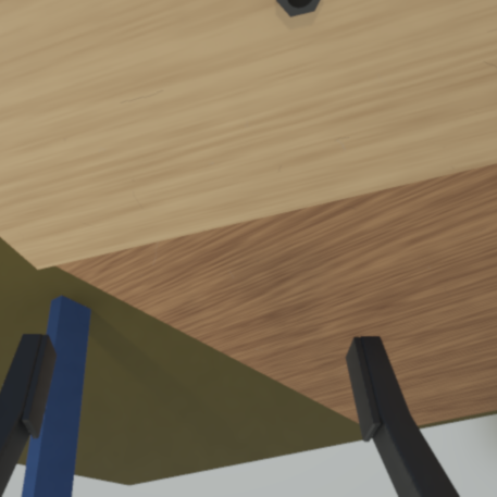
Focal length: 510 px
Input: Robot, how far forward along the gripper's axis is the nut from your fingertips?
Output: 17.9 cm
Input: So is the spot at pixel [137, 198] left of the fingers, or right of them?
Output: Left
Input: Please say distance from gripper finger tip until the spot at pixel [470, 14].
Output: 23.0 cm
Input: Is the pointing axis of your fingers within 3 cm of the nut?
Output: No
